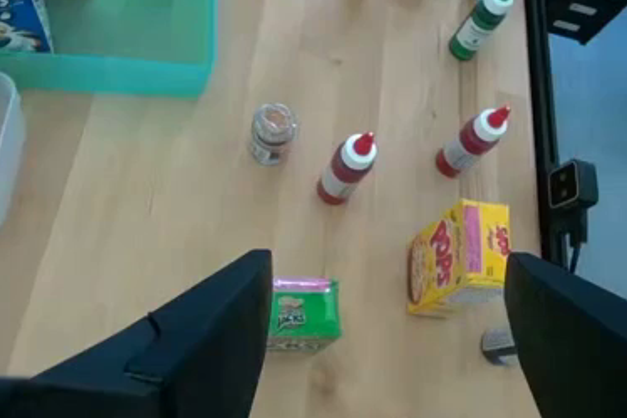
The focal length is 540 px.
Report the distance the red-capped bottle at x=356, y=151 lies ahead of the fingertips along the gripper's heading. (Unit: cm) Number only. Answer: 33.5
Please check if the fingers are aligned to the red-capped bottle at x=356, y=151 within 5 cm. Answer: no
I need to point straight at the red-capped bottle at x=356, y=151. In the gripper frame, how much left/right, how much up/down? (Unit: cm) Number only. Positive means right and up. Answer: 0.4, -7.6
